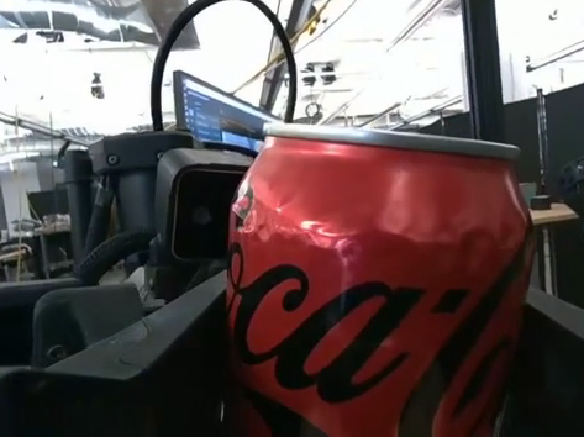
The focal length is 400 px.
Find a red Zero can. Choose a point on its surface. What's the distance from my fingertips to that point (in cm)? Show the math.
Where the fingertips would meet: at (361, 288), depth ≈ 11.0 cm
Red Zero can: at (379, 266), depth ≈ 6.6 cm
Ahead = object depth - fingertip depth = 6.6 - 11.0 = -4.4 cm
Right of the fingertips ≈ -0.1 cm
Down from the fingertips ≈ -1.1 cm
Total distance = √(ahead² + right² + down²) = √((-4.4)² + (-0.1)² + (-1.1)²) = 4.5 cm
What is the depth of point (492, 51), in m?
0.517
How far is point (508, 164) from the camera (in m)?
0.075
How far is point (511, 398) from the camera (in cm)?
9.0
